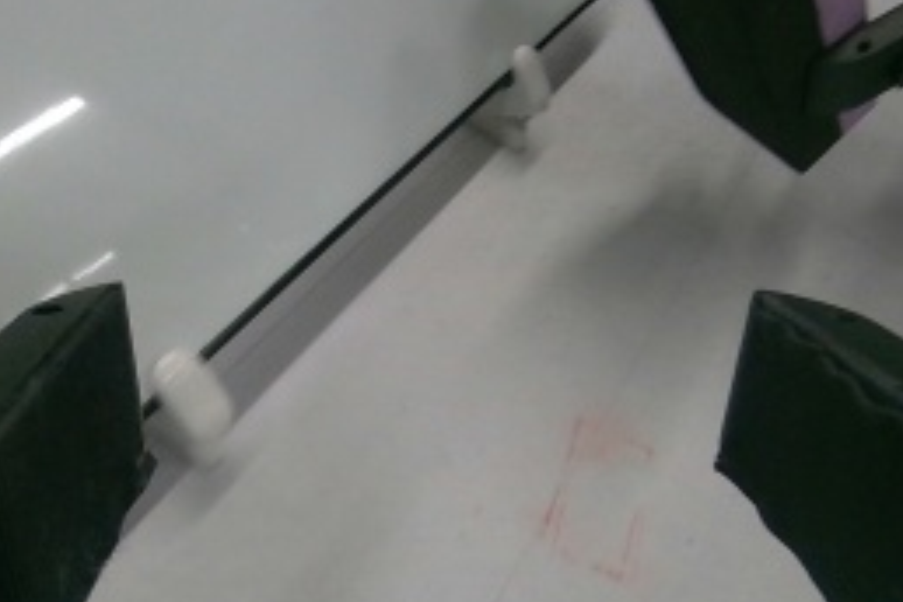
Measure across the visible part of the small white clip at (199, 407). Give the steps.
True span ~ 1.6 cm
Edge pixels: (159, 407), (232, 407)
Span in the image = 232 - 159 = 73 px
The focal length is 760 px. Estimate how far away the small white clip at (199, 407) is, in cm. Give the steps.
Distance from the camera = focal length * true span / span in the image = 760 * 1.6 / 73 = 16.7 cm
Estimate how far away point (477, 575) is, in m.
0.19
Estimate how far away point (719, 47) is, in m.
0.20
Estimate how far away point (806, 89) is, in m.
0.20
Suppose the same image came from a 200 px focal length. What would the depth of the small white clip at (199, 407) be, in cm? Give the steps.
Distance from the camera = focal length * true span / span in the image = 200 * 1.6 / 73 = 4.4 cm
